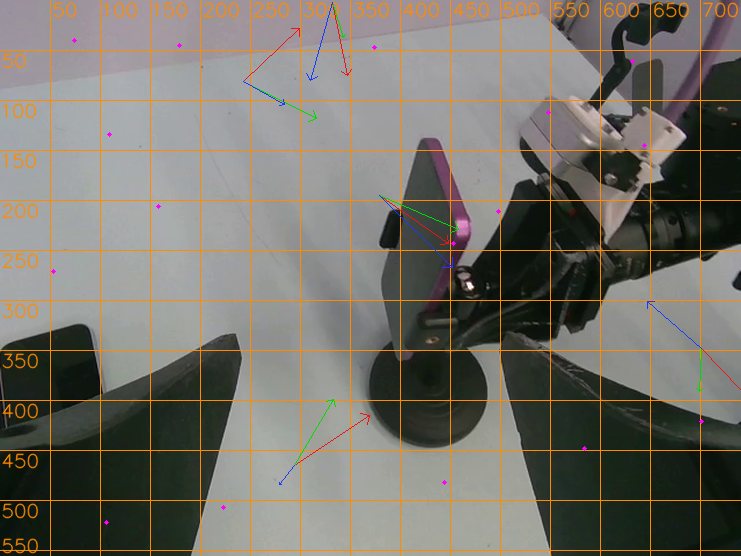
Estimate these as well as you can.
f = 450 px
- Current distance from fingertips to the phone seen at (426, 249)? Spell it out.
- twelve centimetres
